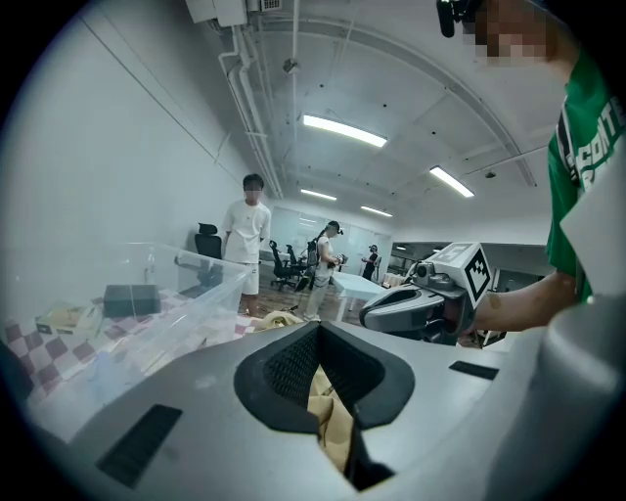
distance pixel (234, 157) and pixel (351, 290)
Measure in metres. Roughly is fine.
3.1m
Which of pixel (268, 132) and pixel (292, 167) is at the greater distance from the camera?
Pixel (292, 167)
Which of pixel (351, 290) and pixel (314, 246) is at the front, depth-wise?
Pixel (351, 290)
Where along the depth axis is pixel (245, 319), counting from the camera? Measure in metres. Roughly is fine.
0.6m
